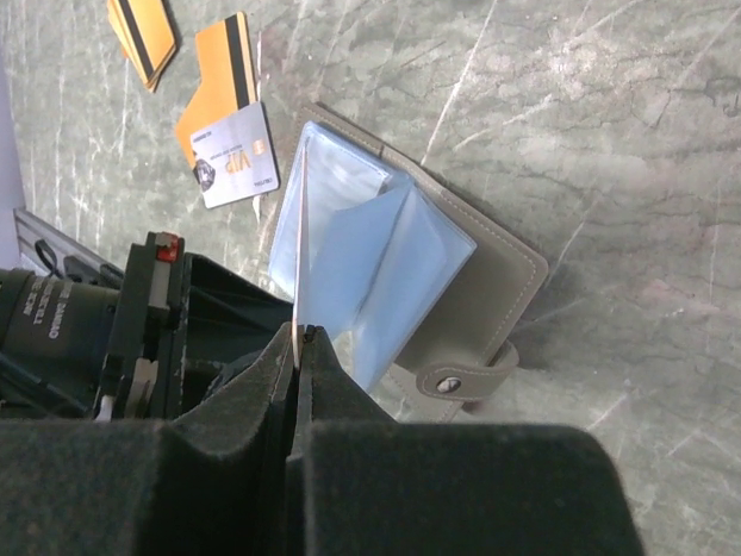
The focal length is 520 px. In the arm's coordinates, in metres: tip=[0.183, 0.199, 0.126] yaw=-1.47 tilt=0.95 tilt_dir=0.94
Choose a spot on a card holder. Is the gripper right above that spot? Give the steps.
Card holder: pixel (456, 358)
Where the gripper would land: (500, 257)
Gap right in the image ~ -0.012 m
Gap up in the image ~ -0.050 m
Image right, in the arm's axes = (cos(yaw), sin(yaw)) = (cos(-1.47), sin(-1.47)) = (0.101, -0.995)
Image up, in the arm's axes = (-sin(yaw), cos(yaw)) = (0.995, 0.101)
Move = gap right * image right + gap up * image up = -0.012 * (0.101, -0.995) + (-0.050) * (0.995, 0.101) = (-0.051, 0.007) m
New position = tip + move = (0.183, 0.199) + (-0.051, 0.007) = (0.132, 0.206) m
Length of the move = sqrt((-0.051)**2 + 0.007**2) = 0.051 m
Lined up (within 0.02 m)? 0.051 >= 0.02, so no
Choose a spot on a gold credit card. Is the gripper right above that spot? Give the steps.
Gold credit card: pixel (224, 94)
Where the gripper would land: (500, 257)
Gap right in the image ~ -0.197 m
Gap up in the image ~ 0.072 m
Image right, in the arm's axes = (cos(yaw), sin(yaw)) = (cos(-1.47), sin(-1.47)) = (0.101, -0.995)
Image up, in the arm's axes = (-sin(yaw), cos(yaw)) = (0.995, 0.101)
Move = gap right * image right + gap up * image up = -0.197 * (0.101, -0.995) + 0.072 * (0.995, 0.101) = (0.052, 0.203) m
New position = tip + move = (0.183, 0.199) + (0.052, 0.203) = (0.235, 0.402) m
Length of the move = sqrt(0.052**2 + 0.203**2) = 0.210 m
Lined up (within 0.02 m)? 0.210 >= 0.02, so no
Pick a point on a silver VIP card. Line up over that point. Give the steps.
Silver VIP card: pixel (231, 148)
Where the gripper would land: (500, 257)
Gap right in the image ~ -0.191 m
Gap up in the image ~ 0.038 m
Image right, in the arm's axes = (cos(yaw), sin(yaw)) = (cos(-1.47), sin(-1.47)) = (0.101, -0.995)
Image up, in the arm's axes = (-sin(yaw), cos(yaw)) = (0.995, 0.101)
Move = gap right * image right + gap up * image up = -0.191 * (0.101, -0.995) + 0.038 * (0.995, 0.101) = (0.019, 0.194) m
New position = tip + move = (0.183, 0.199) + (0.019, 0.194) = (0.202, 0.393) m
Length of the move = sqrt(0.019**2 + 0.194**2) = 0.195 m
Lined up already (within 0.02 m)? 0.195 >= 0.02, so no
